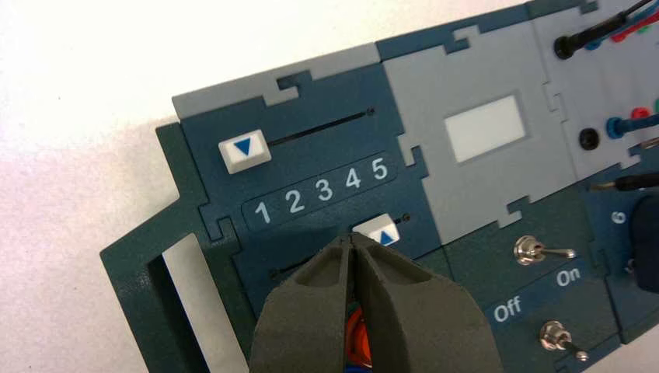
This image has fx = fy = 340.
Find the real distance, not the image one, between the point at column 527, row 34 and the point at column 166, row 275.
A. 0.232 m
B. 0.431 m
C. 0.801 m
A. 0.232 m

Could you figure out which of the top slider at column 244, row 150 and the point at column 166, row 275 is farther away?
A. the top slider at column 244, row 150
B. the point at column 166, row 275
B. the point at column 166, row 275

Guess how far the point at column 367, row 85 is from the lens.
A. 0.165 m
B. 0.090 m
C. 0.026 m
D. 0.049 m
A. 0.165 m

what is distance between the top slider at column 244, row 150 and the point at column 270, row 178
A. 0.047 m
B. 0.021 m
B. 0.021 m

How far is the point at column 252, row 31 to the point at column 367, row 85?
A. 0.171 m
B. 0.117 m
B. 0.117 m

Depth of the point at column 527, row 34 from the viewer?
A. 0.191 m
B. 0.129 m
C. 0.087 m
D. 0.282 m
A. 0.191 m

